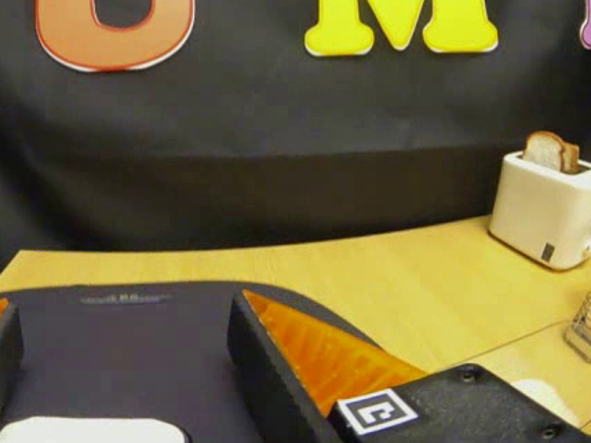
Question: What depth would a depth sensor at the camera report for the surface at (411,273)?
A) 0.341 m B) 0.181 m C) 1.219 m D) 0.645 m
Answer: D)

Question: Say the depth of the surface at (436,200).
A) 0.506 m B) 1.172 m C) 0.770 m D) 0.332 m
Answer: C)

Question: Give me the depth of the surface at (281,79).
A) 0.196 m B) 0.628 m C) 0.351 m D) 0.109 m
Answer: B)

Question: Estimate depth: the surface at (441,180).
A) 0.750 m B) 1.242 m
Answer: A)

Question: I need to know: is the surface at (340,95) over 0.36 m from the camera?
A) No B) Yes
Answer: B)

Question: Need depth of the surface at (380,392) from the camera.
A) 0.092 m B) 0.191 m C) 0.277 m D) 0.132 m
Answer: A)

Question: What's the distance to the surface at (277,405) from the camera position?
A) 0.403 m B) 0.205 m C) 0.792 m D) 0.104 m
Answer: D)

